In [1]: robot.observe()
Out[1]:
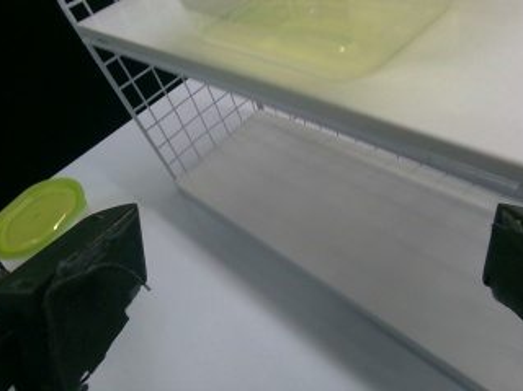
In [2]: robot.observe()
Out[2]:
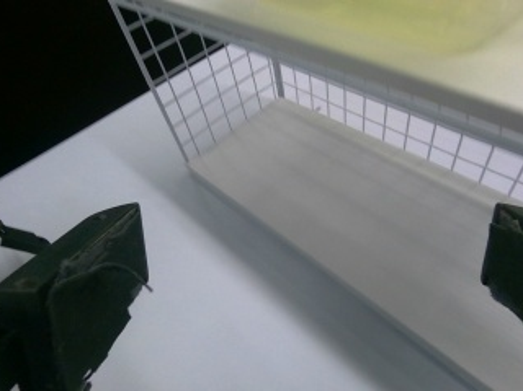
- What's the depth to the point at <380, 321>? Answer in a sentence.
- The point at <380, 321> appears at a camera distance of 26.3 cm.
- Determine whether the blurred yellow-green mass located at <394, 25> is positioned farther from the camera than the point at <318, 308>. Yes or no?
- No
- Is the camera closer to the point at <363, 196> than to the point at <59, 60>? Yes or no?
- Yes
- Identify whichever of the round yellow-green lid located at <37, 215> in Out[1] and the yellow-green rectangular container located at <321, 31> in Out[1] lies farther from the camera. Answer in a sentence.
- For the round yellow-green lid located at <37, 215> in Out[1] versus the yellow-green rectangular container located at <321, 31> in Out[1], the deeper object is the round yellow-green lid.
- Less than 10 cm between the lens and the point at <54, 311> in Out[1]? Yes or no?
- Yes
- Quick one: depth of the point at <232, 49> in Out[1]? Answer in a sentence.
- The camera sees the point at <232, 49> in Out[1] at a depth of 19.1 cm.
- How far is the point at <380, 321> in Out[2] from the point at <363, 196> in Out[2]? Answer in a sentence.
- In the real scene, the point at <380, 321> in Out[2] and the point at <363, 196> in Out[2] are separated by 11.3 cm, point to point.
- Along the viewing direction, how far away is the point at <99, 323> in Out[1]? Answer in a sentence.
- Along the camera's viewing axis, the point at <99, 323> in Out[1] is 7.1 cm out.
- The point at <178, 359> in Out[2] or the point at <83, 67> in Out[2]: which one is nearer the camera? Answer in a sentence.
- Of the point at <178, 359> in Out[2] and the point at <83, 67> in Out[2], the lower depth value goes to the point at <178, 359> in Out[2].
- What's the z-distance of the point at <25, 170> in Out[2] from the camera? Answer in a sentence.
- Measured from the camera, the point at <25, 170> in Out[2] is 47.5 cm away.
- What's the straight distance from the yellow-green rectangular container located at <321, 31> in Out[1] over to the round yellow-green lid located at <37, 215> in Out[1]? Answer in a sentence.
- The Euclidean distance from the yellow-green rectangular container located at <321, 31> in Out[1] to the round yellow-green lid located at <37, 215> in Out[1] measures 36.9 cm.
